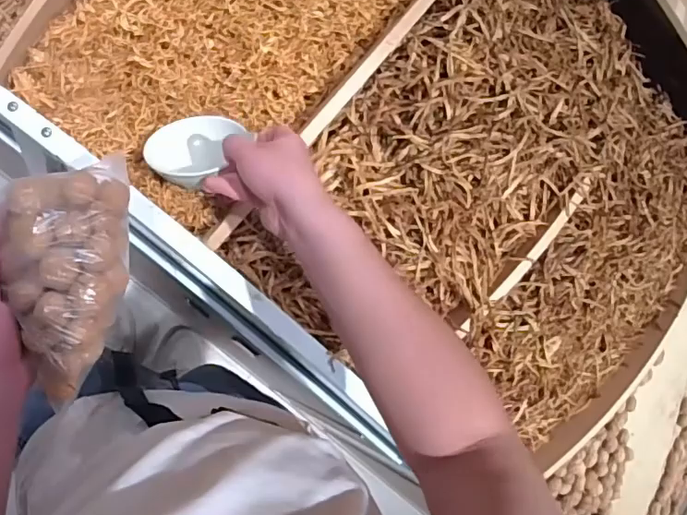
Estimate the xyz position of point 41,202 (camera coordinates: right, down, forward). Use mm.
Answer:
(-225, -48, 385)

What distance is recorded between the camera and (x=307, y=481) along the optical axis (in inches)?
14.30

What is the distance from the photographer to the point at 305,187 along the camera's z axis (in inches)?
18.90

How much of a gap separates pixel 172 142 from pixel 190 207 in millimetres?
83

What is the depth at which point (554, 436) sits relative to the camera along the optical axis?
0.811m

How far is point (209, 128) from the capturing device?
1.998 ft

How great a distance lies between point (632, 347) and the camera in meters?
0.788

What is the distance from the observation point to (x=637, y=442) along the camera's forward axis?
0.944 m

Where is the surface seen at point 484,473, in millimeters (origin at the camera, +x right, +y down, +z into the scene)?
(104, 141, 365)

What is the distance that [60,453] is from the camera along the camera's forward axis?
464 mm

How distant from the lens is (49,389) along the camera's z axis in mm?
409

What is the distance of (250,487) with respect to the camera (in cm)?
33.8

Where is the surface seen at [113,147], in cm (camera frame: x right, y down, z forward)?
(-24.8, -12.9, 58.7)
